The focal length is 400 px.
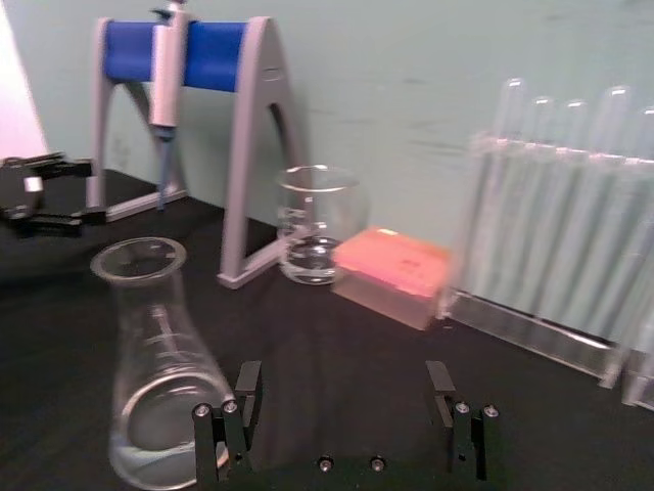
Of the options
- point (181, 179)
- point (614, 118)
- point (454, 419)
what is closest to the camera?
point (454, 419)

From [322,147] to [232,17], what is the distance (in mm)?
207

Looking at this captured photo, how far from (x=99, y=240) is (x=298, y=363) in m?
0.364

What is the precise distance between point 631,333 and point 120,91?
2.718 feet

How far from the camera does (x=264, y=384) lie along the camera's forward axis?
332mm

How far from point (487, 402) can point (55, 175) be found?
460mm

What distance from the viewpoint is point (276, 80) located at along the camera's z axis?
41.7 cm

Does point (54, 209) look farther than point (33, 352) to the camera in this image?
Yes

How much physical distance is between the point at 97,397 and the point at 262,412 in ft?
0.430

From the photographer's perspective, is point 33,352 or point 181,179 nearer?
point 33,352

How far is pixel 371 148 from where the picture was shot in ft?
1.541

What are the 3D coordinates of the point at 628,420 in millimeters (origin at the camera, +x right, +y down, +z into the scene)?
(234, 135, 307)

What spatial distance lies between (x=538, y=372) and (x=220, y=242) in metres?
0.406

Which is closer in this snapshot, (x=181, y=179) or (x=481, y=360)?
(x=481, y=360)

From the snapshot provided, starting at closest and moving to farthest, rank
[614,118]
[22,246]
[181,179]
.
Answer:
[614,118] → [22,246] → [181,179]

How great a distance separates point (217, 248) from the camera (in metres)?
0.543

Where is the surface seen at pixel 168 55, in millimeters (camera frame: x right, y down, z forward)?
(-167, -204, 428)

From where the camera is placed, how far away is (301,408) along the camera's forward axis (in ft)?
1.022

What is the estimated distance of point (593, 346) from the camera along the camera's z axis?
14.93 inches

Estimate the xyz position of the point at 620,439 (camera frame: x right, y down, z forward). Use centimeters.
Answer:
(21.8, 14.2, 29.3)

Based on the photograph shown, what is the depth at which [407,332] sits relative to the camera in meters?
0.396

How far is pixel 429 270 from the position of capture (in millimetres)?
405

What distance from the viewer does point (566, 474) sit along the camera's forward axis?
0.879 ft
